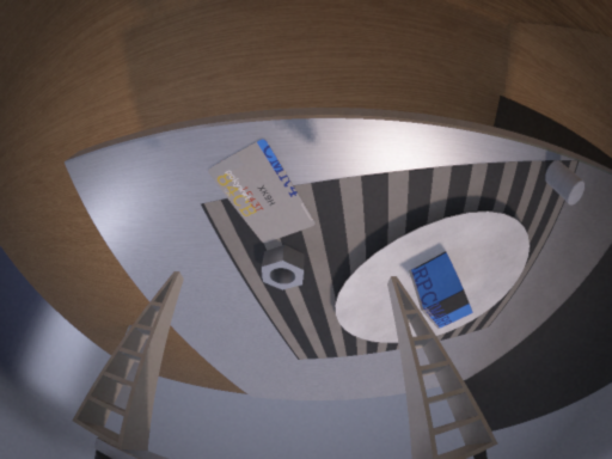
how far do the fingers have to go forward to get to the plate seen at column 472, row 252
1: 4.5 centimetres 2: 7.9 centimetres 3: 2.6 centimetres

2

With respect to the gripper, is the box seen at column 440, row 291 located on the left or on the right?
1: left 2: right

2

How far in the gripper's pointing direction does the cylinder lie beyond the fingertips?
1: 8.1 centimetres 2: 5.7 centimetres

2

